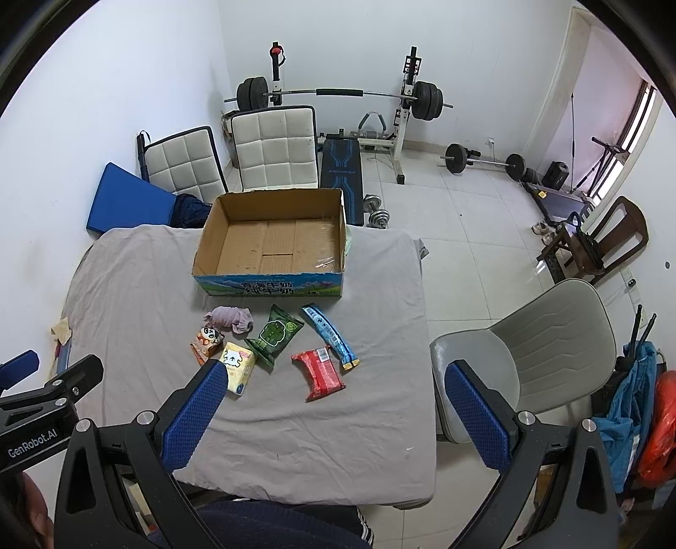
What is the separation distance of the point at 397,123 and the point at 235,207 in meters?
1.67

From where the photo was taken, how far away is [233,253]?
0.63 meters

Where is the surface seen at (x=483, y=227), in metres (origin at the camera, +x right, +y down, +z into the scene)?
(1.039, -0.415, 1.684)

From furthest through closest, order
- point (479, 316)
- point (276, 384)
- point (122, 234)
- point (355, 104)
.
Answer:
point (355, 104)
point (479, 316)
point (122, 234)
point (276, 384)

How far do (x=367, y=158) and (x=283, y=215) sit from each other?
167.1cm

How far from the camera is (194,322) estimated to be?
537 mm

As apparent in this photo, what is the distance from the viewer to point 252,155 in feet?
3.43

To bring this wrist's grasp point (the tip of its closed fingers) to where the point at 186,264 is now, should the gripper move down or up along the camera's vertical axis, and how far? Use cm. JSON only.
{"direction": "up", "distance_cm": 8.9}

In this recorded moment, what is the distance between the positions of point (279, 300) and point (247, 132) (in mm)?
837

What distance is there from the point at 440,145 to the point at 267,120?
175.9 centimetres

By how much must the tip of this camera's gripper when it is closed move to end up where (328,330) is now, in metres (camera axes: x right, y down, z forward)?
(-0.026, 0.058, 0.415)

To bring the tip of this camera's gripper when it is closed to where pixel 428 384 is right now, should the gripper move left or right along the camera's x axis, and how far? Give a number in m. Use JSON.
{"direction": "right", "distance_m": 0.183}

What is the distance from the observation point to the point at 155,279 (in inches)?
22.97

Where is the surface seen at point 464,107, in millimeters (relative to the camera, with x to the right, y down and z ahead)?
(1048, -1500, 1667)

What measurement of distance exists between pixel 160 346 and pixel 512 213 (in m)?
2.40

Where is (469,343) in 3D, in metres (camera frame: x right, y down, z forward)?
(0.443, 0.203, 0.812)

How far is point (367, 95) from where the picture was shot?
5.394 feet

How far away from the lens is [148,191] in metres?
0.84

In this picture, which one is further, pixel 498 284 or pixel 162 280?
pixel 498 284

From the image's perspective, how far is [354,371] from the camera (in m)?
0.51

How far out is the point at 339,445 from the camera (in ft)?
1.41

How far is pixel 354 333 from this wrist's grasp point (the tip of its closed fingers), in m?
0.43

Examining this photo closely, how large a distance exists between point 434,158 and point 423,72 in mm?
840

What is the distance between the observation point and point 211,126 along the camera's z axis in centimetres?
144.1

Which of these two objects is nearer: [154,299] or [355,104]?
[154,299]

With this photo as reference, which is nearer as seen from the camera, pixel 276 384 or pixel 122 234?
pixel 276 384

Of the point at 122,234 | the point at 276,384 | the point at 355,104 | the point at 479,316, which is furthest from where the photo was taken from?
the point at 355,104
